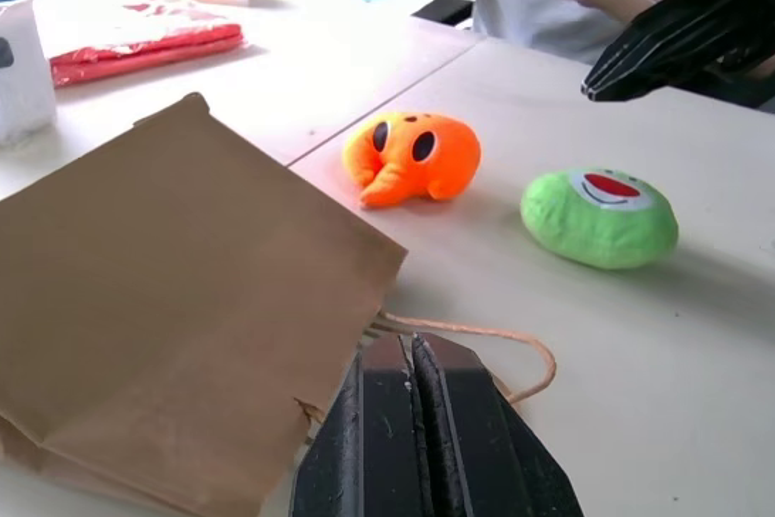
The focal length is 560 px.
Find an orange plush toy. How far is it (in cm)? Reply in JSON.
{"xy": [402, 156], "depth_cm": 38.4}
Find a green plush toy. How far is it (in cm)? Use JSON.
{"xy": [601, 218], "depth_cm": 34.5}
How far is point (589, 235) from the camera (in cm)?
34.7
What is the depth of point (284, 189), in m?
0.325
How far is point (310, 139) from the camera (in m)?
0.464
